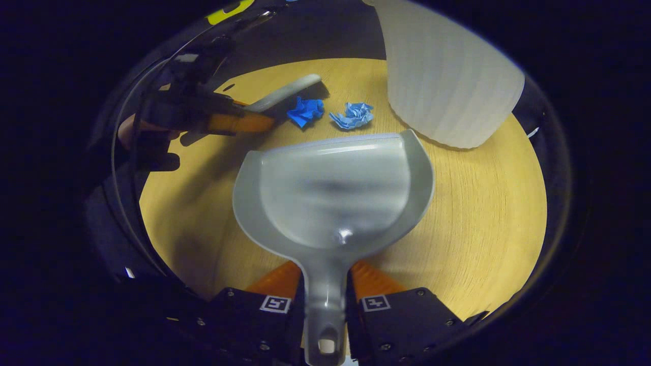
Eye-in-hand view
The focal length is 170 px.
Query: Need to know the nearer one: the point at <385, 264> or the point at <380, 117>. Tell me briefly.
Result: Pretty sure it's the point at <385, 264>.
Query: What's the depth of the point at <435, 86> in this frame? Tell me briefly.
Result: The depth is 4.1 inches.
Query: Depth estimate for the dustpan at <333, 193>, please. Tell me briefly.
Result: Estimated at 6.7 inches.
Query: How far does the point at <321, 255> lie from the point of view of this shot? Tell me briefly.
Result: About 5.1 inches.
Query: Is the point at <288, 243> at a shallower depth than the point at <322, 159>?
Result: Yes
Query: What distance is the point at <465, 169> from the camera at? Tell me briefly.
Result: 6.2 inches from the camera.
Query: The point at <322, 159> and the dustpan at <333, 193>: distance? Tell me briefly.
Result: About 1.9 inches, straight-line.
